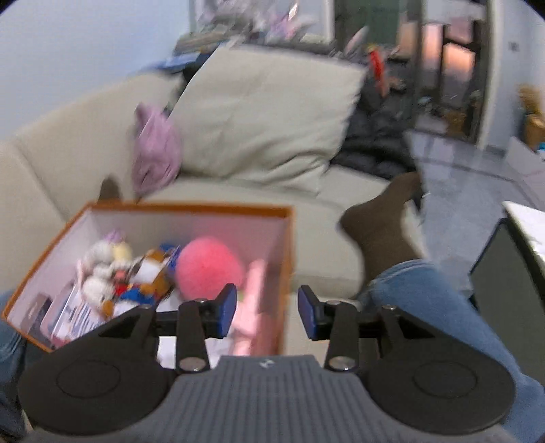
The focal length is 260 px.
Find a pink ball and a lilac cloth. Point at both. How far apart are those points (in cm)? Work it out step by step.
Pink ball: pixel (207, 265), depth: about 26.8 cm
Lilac cloth: pixel (157, 145), depth: about 50.2 cm
Difference in the image plane: about 28.4 cm
Depth difference = 50.2 - 26.8 = 23.4 cm
Total distance = sqrt(difference in the image plane^2 + depth difference^2) = sqrt(28.4^2 + 23.4^2) = 36.8 cm
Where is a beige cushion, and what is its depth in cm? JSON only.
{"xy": [262, 116], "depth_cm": 50.3}
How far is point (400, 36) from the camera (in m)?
2.01
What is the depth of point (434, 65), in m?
2.43
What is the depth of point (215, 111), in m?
0.52
